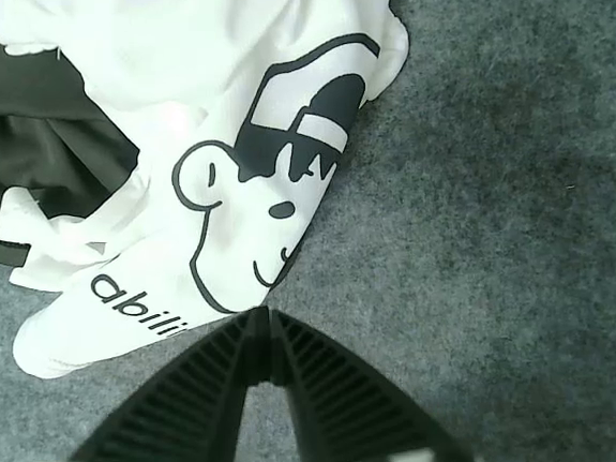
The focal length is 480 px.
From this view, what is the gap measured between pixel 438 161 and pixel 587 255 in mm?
84

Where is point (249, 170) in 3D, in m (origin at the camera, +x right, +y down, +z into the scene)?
(-0.022, -0.023, 0.181)

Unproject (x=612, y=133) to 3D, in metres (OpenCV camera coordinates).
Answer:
(0.142, -0.045, 0.229)

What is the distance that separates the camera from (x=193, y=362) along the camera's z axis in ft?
0.337

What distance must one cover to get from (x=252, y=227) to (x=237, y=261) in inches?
0.63

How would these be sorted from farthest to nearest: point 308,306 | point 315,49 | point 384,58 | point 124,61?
point 308,306, point 384,58, point 315,49, point 124,61

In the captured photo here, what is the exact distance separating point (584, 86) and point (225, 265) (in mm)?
184

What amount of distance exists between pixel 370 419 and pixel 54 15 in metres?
0.157

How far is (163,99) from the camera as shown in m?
0.167

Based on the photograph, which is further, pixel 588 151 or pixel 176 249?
pixel 588 151

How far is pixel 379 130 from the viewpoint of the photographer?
9.38 inches

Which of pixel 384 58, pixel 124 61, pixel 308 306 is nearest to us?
pixel 124 61

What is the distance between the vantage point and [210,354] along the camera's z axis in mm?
105

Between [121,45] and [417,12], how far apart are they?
0.466 ft

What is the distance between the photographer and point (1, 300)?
264mm

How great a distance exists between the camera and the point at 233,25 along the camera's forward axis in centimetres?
16.1

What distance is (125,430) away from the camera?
0.271ft

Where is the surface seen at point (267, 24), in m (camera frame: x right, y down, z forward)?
(-0.014, -0.071, 0.167)

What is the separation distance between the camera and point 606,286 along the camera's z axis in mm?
235

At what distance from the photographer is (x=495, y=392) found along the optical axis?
9.58 inches

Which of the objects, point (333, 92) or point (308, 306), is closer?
point (333, 92)

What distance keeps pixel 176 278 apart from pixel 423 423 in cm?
13.6

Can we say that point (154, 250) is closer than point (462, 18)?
Yes
